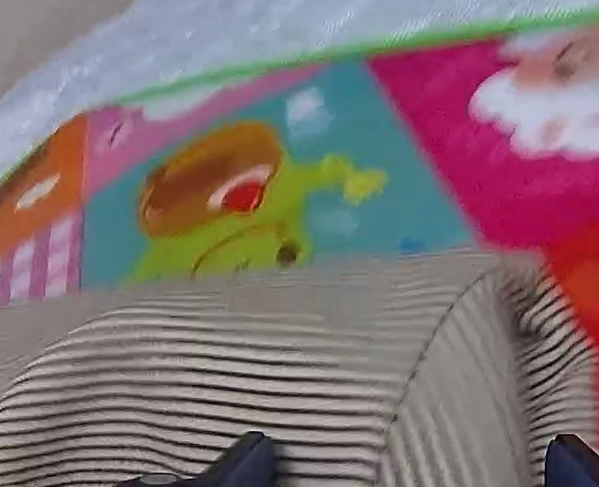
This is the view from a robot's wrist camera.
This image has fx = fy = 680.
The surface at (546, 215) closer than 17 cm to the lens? No.
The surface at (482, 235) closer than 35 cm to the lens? Yes.
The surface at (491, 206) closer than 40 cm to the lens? Yes.
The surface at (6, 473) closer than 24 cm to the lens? Yes.
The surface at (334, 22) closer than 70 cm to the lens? Yes.
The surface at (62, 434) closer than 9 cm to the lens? No.
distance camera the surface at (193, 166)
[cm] 36.6 cm.
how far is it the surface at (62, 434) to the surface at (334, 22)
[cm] 35.5 cm.
